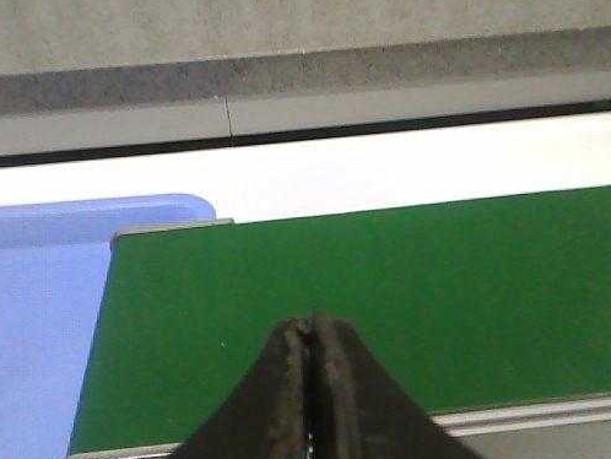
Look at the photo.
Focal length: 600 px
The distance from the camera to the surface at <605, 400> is 28.6 cm.
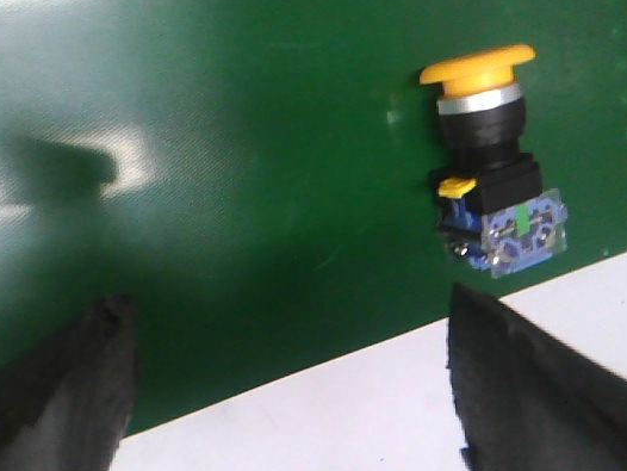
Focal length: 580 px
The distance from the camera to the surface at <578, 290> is 33.2 cm.
